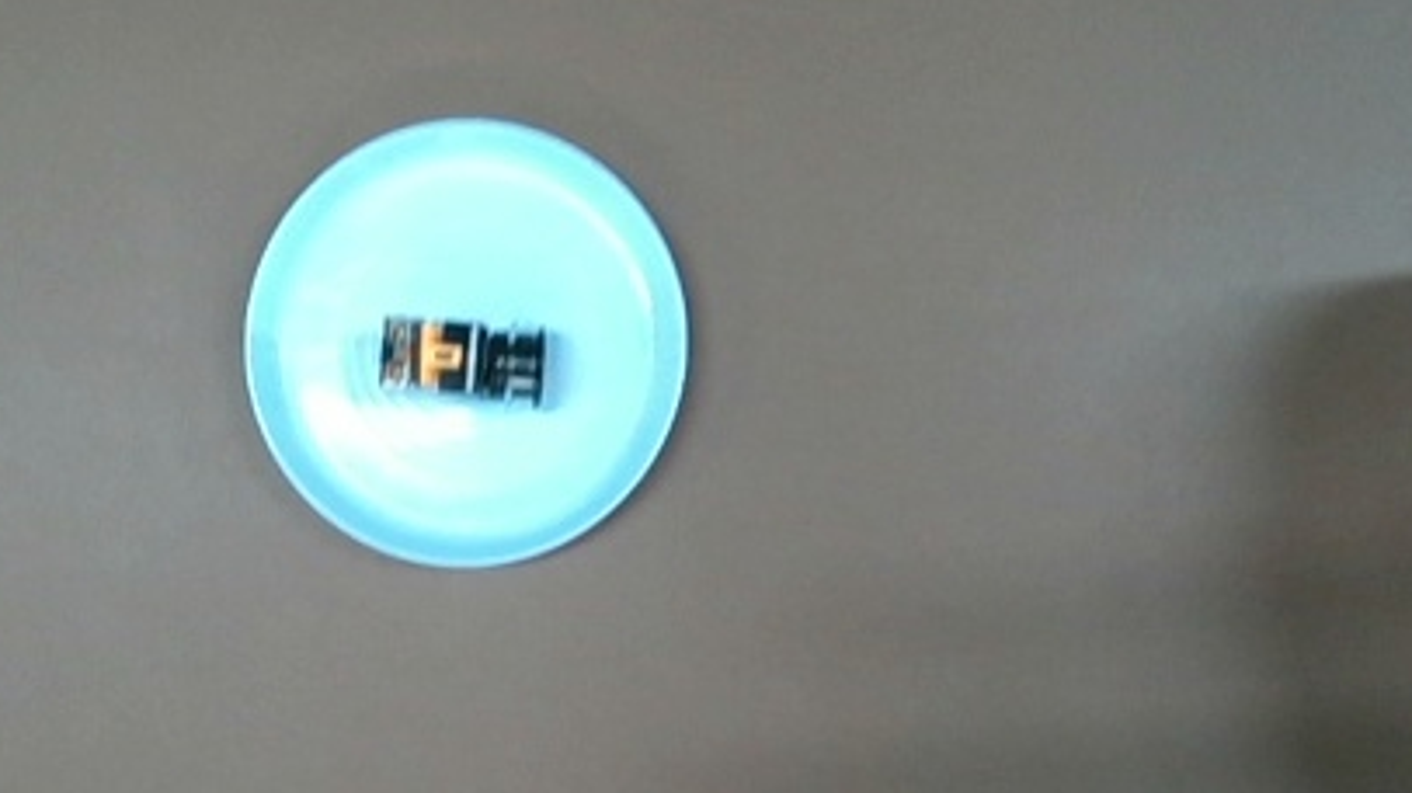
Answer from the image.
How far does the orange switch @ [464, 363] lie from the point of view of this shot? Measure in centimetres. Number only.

54

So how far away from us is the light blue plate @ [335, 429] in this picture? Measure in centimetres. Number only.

58

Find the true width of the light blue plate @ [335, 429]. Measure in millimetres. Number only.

188

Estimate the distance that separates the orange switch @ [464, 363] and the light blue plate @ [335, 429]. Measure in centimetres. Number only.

7

